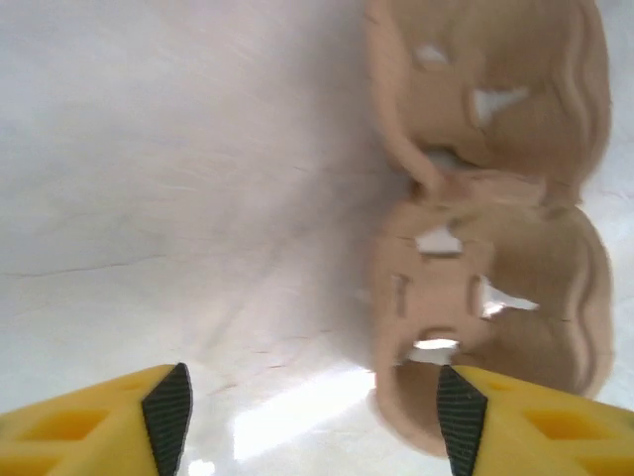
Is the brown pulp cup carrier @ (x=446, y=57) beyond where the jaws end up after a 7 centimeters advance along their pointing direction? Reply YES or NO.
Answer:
YES
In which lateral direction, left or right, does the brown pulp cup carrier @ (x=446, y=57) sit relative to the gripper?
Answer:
right
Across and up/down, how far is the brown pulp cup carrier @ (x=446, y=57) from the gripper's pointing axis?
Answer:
right 6.6 centimeters, up 6.9 centimeters
